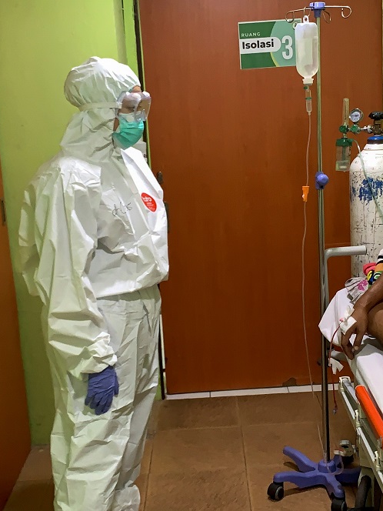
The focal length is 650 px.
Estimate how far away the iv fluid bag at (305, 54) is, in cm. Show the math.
Edge pixels: (306, 16), (308, 84)
Real span ~ 23.4 cm
Span in the image = sqrt((308 - 306)**2 + (84 - 16)**2) = 68 px
Distance = focal length * real span / span in the image = 650 * 23.4 / 68 = 223.7 cm
